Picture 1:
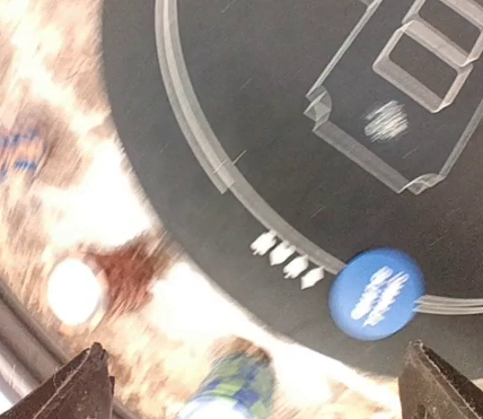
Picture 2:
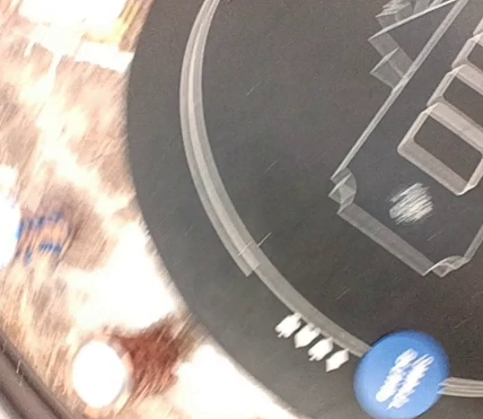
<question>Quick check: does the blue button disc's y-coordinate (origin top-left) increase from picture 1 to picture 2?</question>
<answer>yes</answer>
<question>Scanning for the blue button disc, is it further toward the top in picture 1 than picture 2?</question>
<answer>yes</answer>
